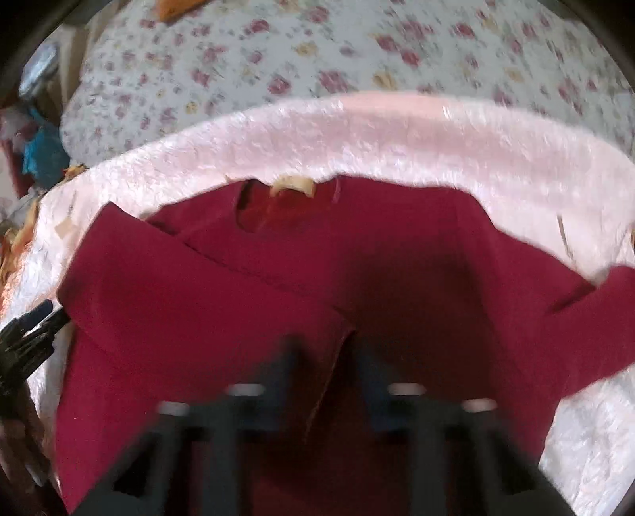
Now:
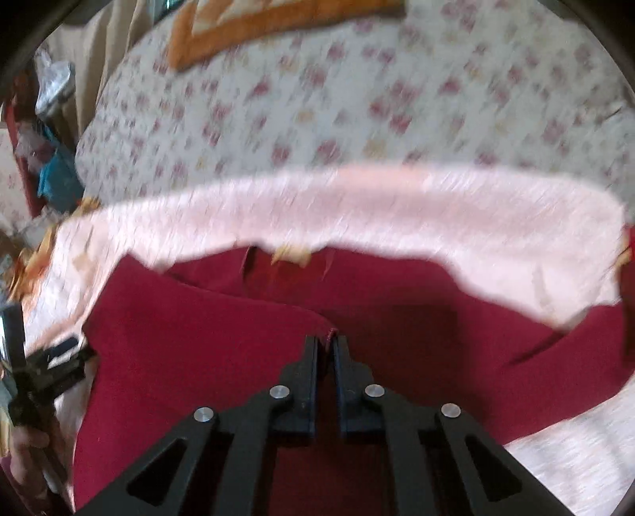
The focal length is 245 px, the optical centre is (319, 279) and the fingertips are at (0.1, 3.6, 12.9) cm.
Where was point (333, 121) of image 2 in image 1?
[337, 54]
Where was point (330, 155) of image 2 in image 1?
[334, 86]
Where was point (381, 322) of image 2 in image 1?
[399, 263]
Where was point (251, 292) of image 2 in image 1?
[244, 231]
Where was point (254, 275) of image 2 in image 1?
[248, 211]
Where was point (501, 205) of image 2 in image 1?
[524, 144]
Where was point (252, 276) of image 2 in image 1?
[246, 212]
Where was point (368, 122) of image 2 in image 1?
[376, 55]
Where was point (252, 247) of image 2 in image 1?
[247, 181]
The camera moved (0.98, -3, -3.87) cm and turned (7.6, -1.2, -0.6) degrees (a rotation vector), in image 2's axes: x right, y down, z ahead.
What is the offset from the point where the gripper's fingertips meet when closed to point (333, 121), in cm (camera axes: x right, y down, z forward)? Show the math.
Same point in image 1: (337, 54)
Lens distortion: too large to triangulate
Depth by eye: about 25.4 cm
Right of the camera: about 1.7 cm
Down from the camera: about -19.4 cm
From the fingertips = (right, down, depth) - fingertips = (1.7, -19.4, 25.4) - (0.1, 3.6, 12.9) = (1.6, -23.0, 12.5) cm
Is that point where the fingertips would close? no
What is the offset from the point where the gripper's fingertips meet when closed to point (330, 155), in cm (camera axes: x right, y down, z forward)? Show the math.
Same point in image 1: (334, 86)
Lens distortion: too large to triangulate
Depth by eye: about 26.7 cm
Right of the camera: about 1.3 cm
Down from the camera: about -14.9 cm
From the fingertips = (right, down, depth) - fingertips = (1.3, -14.9, 26.7) - (0.1, 3.6, 12.9) = (1.2, -18.5, 13.8) cm
Is that point where the fingertips would close? no
